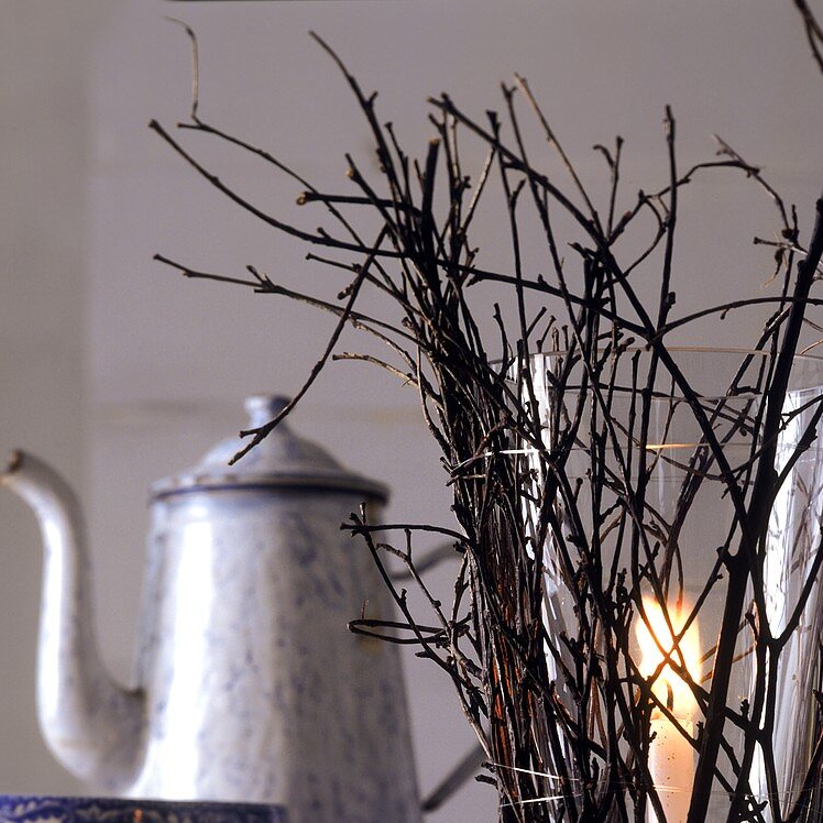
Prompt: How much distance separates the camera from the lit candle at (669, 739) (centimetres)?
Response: 59.0 centimetres

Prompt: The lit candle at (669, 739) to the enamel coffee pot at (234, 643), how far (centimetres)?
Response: 32.0 centimetres

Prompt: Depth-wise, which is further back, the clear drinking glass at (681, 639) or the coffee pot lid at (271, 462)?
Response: the coffee pot lid

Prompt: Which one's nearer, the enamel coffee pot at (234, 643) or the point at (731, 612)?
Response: the point at (731, 612)

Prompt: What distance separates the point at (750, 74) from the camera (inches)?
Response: 45.5 inches

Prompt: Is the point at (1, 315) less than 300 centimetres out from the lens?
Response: yes

